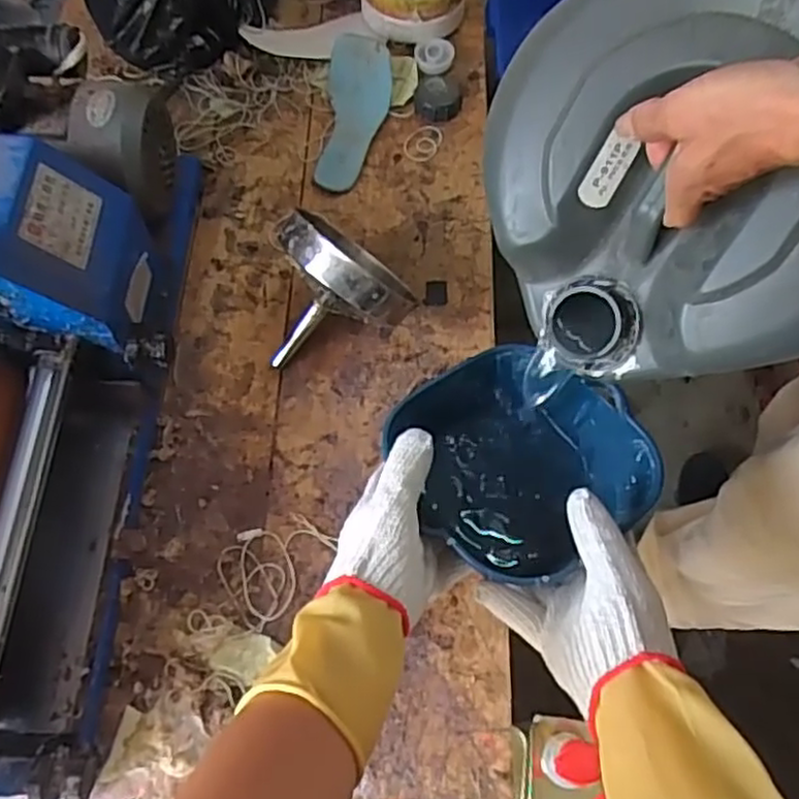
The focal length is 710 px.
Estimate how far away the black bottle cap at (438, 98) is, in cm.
91.8
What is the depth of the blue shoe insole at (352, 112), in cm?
89.5
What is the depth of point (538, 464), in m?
0.531
